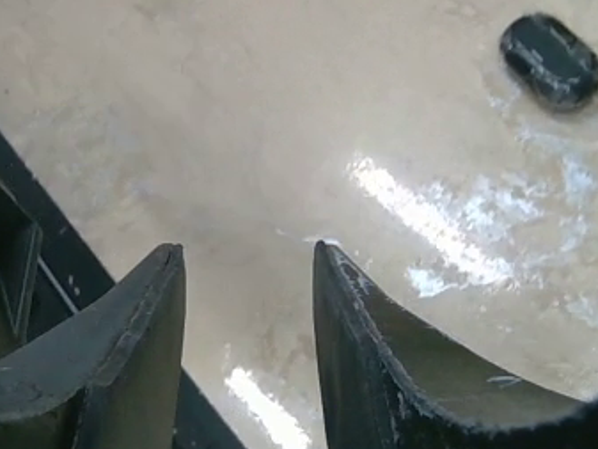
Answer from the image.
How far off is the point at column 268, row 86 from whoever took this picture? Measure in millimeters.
497 mm, roughly.
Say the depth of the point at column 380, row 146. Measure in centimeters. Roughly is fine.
Roughly 45 cm.
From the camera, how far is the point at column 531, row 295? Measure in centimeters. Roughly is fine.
38 cm.
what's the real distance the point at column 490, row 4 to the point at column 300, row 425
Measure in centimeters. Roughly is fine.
~29 cm
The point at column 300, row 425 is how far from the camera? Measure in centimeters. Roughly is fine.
About 40 cm.
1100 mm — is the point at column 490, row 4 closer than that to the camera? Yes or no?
Yes
